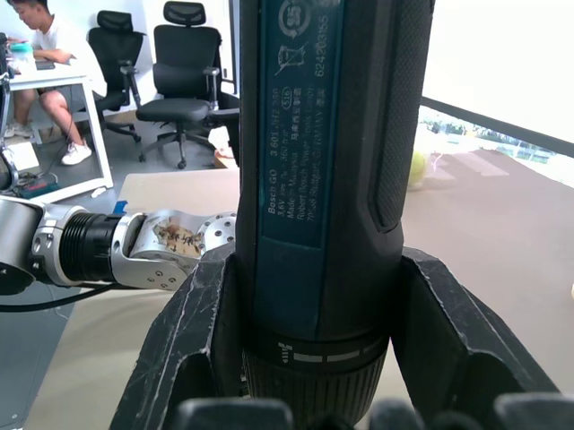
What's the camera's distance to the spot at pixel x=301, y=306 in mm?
around 72 millimetres

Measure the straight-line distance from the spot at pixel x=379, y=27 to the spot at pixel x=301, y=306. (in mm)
around 53 millimetres

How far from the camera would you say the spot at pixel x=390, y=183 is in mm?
around 66 millimetres

